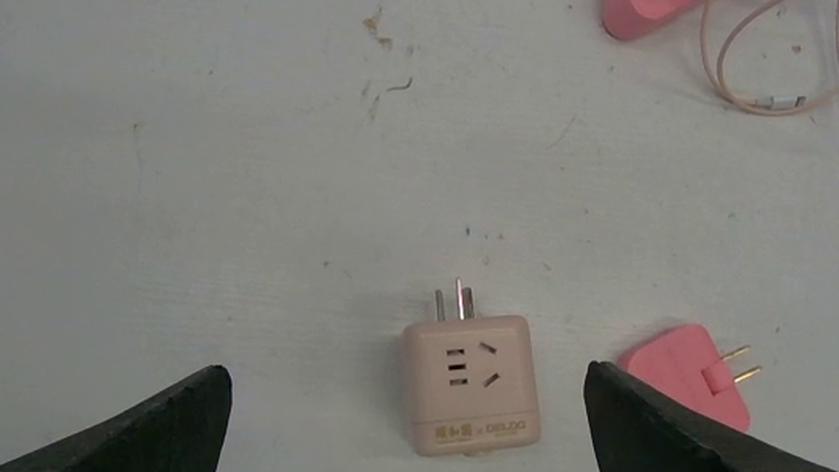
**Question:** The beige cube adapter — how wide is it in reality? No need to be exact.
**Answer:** 2 inches

